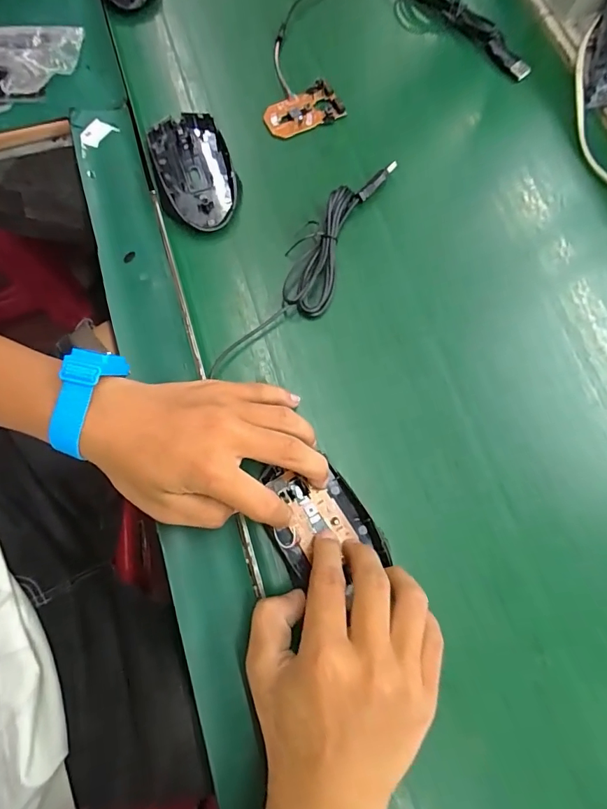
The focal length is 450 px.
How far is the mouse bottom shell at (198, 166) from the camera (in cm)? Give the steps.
Edges: (172, 118), (212, 234)
Actual size ≈ 10.2 cm
Apparent size = √((212 - 172)² + (234 - 118)²) = 123 px
Depth = focal length · actual size / apparent size = 450 · 10.2 / 123 = 37.3 cm
